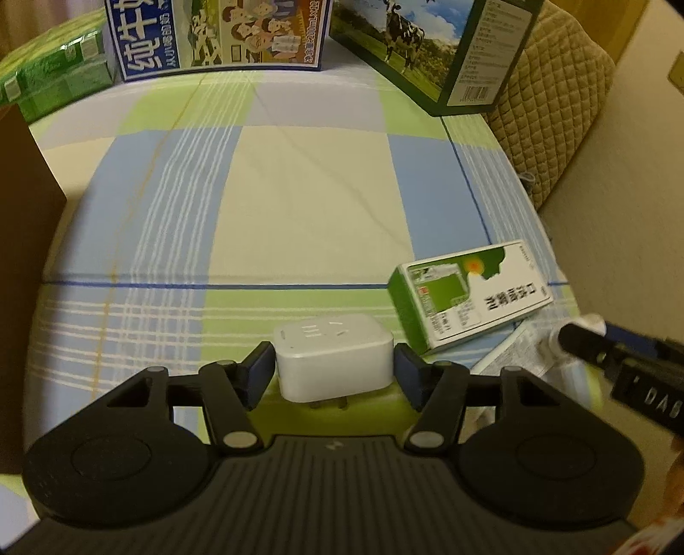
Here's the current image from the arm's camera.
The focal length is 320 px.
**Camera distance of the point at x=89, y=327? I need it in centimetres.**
17.1 centimetres

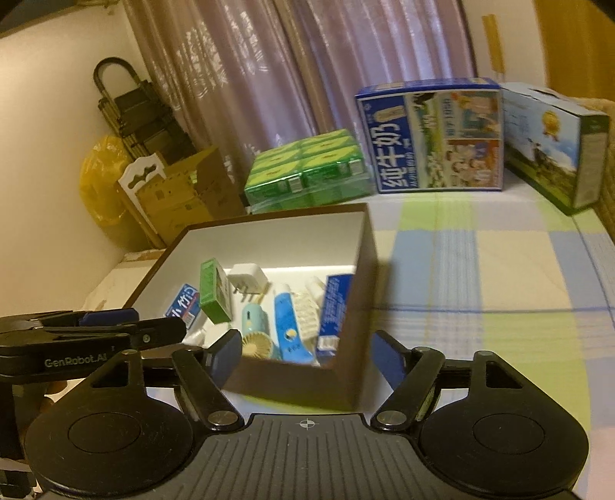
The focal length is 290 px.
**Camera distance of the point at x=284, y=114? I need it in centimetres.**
148.6 centimetres

